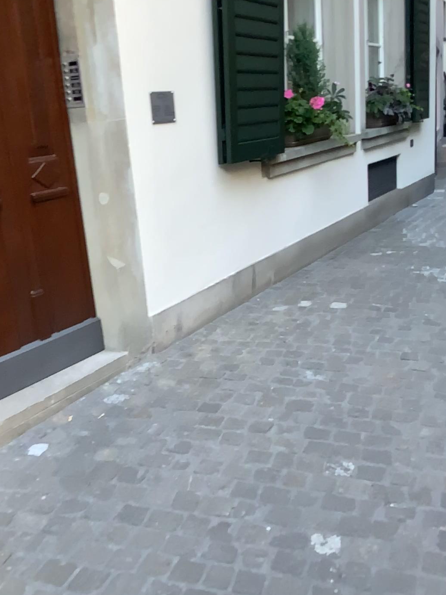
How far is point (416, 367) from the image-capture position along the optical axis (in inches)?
126

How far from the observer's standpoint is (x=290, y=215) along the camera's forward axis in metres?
4.87

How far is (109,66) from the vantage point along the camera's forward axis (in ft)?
10.1

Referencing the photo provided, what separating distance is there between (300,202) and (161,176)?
175 cm

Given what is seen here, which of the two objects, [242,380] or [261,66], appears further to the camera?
[261,66]

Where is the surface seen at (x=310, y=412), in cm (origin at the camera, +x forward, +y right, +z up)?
(281, 36, -47)

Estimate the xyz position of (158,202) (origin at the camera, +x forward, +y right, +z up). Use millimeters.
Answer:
(3469, -328, 480)

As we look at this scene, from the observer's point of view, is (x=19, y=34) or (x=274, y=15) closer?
(x=19, y=34)

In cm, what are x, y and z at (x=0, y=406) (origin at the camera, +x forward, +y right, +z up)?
(277, -91, -44)

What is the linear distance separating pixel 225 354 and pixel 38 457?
1.20 meters

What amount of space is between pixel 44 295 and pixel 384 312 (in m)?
1.97

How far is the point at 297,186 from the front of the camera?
16.2 feet

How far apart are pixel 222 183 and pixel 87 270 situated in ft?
3.86

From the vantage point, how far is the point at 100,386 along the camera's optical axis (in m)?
3.11

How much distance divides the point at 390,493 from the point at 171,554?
2.48 ft

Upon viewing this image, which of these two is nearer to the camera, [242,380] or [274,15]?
[242,380]

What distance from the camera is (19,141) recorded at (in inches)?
113

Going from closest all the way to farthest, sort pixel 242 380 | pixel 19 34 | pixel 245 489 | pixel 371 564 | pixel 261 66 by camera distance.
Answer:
pixel 371 564 → pixel 245 489 → pixel 19 34 → pixel 242 380 → pixel 261 66

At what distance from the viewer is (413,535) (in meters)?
2.02

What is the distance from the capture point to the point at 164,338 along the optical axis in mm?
3599

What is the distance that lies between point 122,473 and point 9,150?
55.5 inches

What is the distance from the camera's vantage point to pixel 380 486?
2.27m

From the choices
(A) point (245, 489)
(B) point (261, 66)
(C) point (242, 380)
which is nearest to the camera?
(A) point (245, 489)
